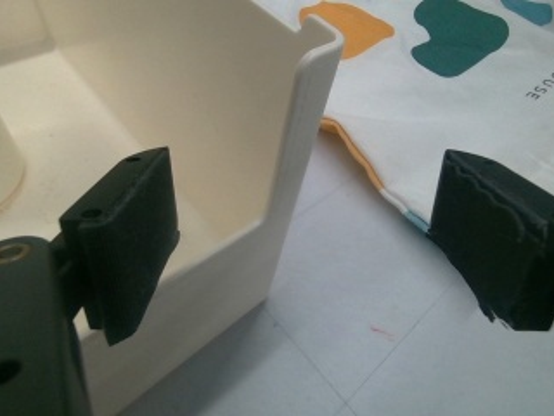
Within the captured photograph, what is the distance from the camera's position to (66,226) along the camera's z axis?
0.074m

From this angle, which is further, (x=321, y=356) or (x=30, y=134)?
(x=30, y=134)

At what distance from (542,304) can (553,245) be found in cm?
1.4

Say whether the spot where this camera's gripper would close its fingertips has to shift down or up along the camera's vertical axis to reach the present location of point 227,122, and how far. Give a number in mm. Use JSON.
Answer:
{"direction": "up", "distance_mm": 28}

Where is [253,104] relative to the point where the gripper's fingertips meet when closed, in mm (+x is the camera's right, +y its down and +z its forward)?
(-13, -29, 16)

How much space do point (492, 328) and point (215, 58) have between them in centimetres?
20.2

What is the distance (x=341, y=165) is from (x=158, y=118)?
0.128 metres

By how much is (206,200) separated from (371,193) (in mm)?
115

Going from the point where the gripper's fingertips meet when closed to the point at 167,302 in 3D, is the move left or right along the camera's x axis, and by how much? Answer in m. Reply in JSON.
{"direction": "left", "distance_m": 0.039}

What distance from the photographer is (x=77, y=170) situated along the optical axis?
231 millimetres

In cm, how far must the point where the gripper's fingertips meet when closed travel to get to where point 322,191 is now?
14.5

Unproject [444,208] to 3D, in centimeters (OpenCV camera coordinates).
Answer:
(4.6, 0.0, 10.2)

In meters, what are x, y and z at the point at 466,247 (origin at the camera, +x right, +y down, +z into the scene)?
(0.048, 0.010, 0.094)

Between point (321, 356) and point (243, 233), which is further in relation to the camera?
point (321, 356)

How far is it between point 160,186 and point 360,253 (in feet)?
0.510

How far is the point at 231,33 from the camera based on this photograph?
116mm

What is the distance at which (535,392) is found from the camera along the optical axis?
0.191 metres

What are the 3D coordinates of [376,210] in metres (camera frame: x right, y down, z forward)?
(0.065, 0.002, 0.246)

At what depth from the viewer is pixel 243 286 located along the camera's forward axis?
0.158 meters

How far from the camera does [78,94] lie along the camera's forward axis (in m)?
0.270

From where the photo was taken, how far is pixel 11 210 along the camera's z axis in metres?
0.210

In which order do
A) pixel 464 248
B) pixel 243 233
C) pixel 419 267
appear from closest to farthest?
pixel 464 248
pixel 243 233
pixel 419 267

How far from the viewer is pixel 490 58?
337mm

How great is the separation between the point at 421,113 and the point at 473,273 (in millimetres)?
232

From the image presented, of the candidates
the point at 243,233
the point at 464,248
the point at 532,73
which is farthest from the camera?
the point at 532,73

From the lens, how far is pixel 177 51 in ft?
0.486
